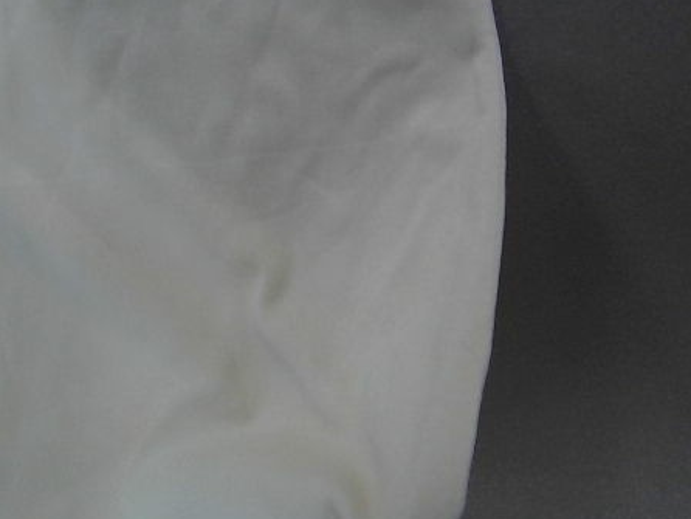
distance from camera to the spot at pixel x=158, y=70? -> The spot at pixel x=158, y=70 sits about 8.4 inches away.
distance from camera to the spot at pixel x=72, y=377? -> The spot at pixel x=72, y=377 sits about 9.2 inches away.
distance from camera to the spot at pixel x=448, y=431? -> The spot at pixel x=448, y=431 sits about 7.6 inches away.
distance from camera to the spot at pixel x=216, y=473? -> The spot at pixel x=216, y=473 sits about 8.8 inches away.
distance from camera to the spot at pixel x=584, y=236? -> The spot at pixel x=584, y=236 sits about 7.9 inches away.
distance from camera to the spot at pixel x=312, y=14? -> The spot at pixel x=312, y=14 sits about 7.9 inches away.
